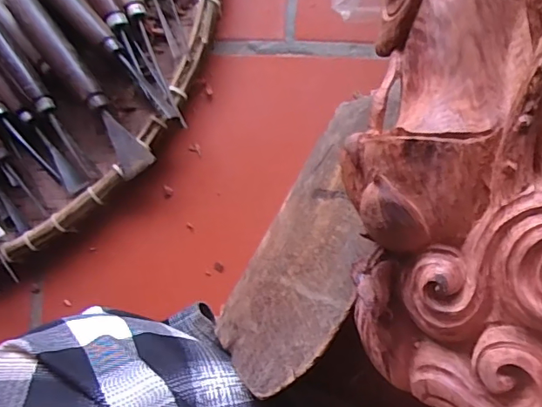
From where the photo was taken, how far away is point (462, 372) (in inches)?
7.99

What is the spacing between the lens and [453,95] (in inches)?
7.99

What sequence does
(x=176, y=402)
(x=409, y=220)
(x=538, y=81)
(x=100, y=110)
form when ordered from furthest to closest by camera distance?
1. (x=100, y=110)
2. (x=176, y=402)
3. (x=409, y=220)
4. (x=538, y=81)

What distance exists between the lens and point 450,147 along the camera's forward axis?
0.194 m

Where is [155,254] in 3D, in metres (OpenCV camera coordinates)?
(-0.091, 0.042, 0.411)

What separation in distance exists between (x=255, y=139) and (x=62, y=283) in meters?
0.193

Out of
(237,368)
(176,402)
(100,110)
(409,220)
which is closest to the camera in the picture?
(409,220)

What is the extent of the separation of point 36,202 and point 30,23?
0.134 meters

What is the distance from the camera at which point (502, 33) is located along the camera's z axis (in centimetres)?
20.4

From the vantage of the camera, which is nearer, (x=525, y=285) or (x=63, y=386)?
(x=525, y=285)

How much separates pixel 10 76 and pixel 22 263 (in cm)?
14.3

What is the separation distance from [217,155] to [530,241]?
28.3 cm

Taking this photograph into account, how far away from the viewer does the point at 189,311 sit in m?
0.379

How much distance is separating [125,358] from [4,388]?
0.211ft

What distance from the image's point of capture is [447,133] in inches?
7.79

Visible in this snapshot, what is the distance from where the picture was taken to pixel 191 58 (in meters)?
0.408

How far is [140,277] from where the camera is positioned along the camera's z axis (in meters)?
0.417

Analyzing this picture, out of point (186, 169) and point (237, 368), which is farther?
point (186, 169)

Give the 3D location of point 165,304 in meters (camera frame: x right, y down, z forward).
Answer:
(-0.086, 0.083, 0.418)

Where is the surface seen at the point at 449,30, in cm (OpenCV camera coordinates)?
(7.1, -6.8, 20.5)

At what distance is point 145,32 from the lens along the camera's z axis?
1.381 feet

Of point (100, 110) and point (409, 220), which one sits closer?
point (409, 220)
